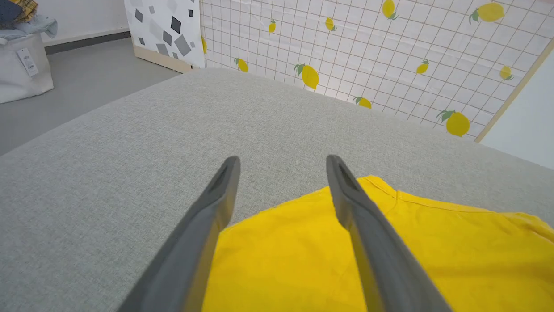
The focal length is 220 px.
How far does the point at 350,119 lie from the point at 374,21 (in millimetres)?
582

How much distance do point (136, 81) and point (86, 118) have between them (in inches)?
38.96

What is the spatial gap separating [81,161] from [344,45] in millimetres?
842

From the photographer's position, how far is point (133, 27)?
3.764ft

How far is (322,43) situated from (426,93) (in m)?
0.42

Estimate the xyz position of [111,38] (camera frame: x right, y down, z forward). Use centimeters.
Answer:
(-116.0, -82.0, 143.6)

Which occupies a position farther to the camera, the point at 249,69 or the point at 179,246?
the point at 249,69

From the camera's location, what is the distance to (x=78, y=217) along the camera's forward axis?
181 millimetres

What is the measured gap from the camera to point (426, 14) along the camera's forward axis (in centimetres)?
64.9

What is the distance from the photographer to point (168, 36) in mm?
1089

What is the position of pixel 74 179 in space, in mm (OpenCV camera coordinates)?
(-200, 24, 207)

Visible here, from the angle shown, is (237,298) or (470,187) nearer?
(237,298)

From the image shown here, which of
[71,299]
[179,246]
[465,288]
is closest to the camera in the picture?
[179,246]

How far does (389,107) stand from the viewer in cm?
85.1

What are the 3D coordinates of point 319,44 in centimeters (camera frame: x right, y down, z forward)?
(16.3, -43.3, 82.5)

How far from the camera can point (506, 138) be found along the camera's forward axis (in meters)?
0.89

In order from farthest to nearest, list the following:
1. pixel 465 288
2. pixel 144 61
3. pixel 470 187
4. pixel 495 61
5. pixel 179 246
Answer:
pixel 144 61
pixel 495 61
pixel 470 187
pixel 465 288
pixel 179 246

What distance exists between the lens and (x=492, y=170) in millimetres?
298

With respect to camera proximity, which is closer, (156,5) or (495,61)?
(495,61)

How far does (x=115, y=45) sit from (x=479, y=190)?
1950 mm

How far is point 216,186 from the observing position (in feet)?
0.29

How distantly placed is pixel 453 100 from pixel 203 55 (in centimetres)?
108.5

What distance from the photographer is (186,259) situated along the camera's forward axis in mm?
61
